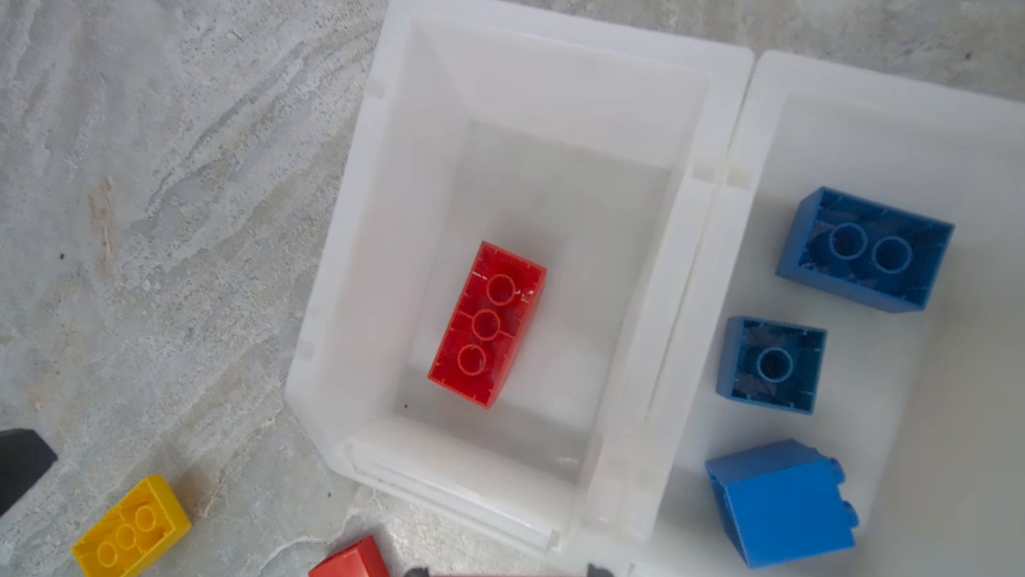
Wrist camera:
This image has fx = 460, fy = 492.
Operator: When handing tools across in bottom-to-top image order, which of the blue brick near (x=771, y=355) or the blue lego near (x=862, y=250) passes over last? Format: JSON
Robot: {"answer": "the blue lego"}
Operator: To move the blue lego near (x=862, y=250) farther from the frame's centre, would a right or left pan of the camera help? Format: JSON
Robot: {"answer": "left"}
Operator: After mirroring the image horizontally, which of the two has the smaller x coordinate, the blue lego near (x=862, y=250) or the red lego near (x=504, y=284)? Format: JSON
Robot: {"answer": "the blue lego"}
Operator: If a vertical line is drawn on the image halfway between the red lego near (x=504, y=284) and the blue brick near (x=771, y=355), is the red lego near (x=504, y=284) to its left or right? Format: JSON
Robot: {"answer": "left"}
